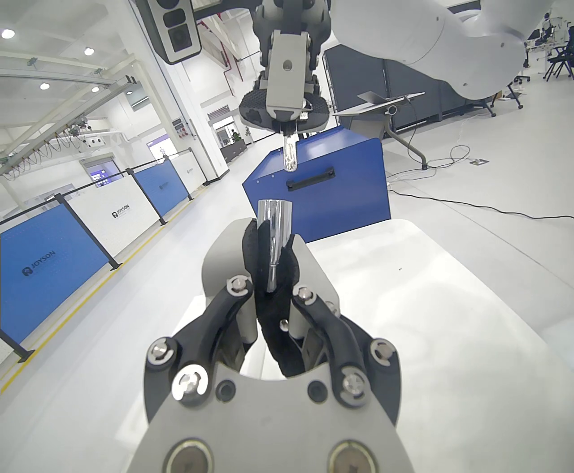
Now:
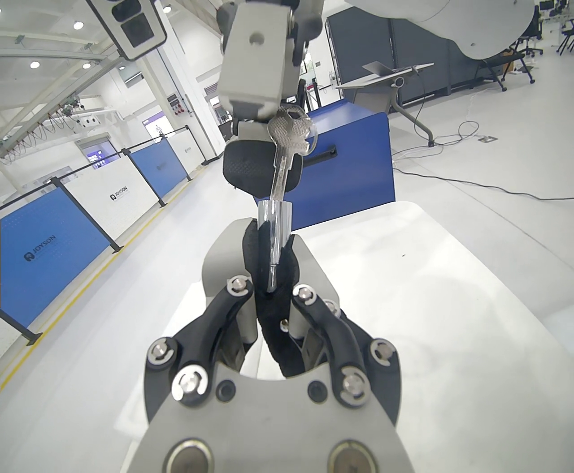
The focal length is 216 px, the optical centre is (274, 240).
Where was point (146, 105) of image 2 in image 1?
[151, 128]
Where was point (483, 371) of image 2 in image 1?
[479, 376]
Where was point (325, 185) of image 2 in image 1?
[324, 203]
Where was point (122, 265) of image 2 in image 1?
[119, 283]
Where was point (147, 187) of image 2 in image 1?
[148, 205]
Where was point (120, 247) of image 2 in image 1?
[118, 264]
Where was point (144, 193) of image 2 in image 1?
[146, 211]
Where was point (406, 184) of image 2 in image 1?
[402, 205]
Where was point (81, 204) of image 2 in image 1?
[82, 221]
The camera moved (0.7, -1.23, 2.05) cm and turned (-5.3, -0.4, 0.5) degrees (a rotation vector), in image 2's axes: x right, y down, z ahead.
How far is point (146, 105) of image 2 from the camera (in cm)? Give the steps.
Same point in image 1: (151, 128)
Lens distortion: too large to triangulate
Depth: about 517.4 cm
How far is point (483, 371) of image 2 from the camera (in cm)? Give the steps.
Same point in image 1: (479, 376)
Lens distortion: too large to triangulate
Depth: about 22.8 cm
